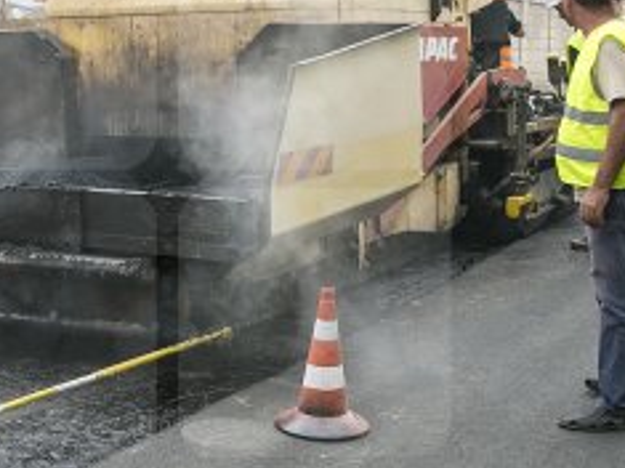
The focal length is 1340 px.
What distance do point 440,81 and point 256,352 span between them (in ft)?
7.08

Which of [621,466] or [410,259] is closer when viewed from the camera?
[621,466]

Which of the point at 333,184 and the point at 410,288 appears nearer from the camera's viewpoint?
the point at 333,184

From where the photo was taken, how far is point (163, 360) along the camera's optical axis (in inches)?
228

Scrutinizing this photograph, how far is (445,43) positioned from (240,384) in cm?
281

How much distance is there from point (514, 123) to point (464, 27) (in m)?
0.84

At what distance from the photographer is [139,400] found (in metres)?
5.18

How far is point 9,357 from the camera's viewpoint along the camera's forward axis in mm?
5804

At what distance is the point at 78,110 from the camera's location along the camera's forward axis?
6.97 metres

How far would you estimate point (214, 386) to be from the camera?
17.8 ft

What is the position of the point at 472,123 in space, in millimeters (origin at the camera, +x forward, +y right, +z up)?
(8160, 944, 662)

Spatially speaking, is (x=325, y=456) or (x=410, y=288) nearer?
(x=325, y=456)

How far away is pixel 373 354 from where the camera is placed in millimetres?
6008

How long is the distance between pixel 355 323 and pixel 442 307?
0.65m

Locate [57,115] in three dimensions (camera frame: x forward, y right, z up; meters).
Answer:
(6.95, -1.34, 0.62)

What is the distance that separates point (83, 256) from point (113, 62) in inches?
70.8

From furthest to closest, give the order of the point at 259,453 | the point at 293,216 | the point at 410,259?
the point at 410,259, the point at 293,216, the point at 259,453

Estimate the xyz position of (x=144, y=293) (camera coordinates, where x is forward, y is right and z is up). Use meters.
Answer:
(5.41, -0.68, -0.24)

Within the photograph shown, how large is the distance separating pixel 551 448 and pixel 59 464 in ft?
5.51

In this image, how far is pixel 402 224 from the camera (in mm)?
7333

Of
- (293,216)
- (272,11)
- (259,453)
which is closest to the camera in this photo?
(259,453)

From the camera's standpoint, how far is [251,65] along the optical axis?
21.5 feet

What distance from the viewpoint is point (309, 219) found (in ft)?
18.3
